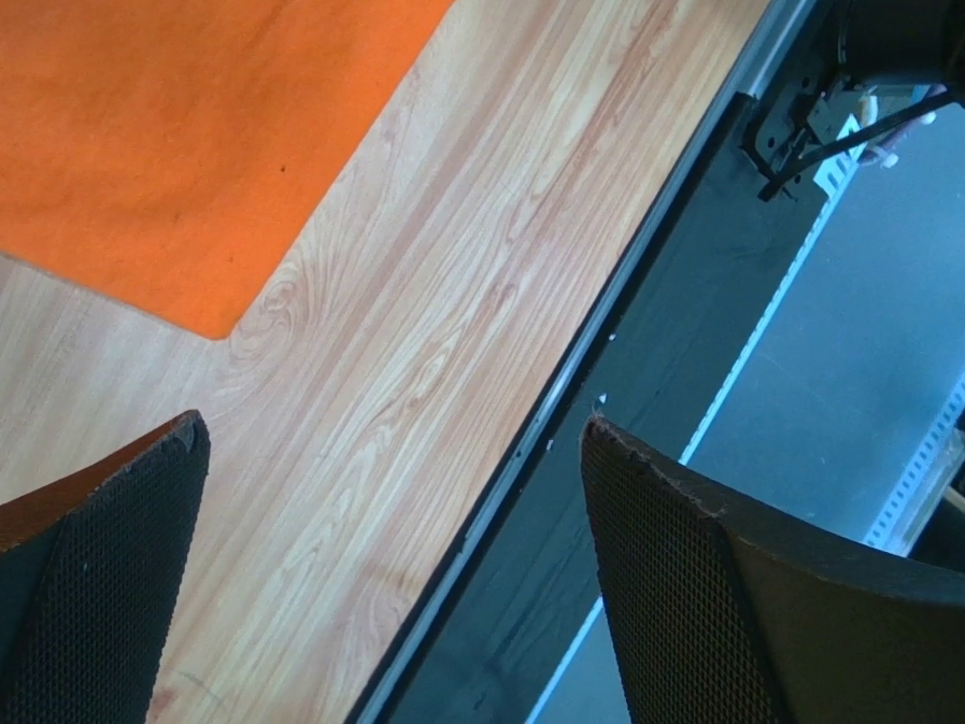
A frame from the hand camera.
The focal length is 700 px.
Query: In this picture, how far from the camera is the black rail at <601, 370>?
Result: Estimated at 41 cm.
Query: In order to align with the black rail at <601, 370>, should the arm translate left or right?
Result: The black rail at <601, 370>? right.
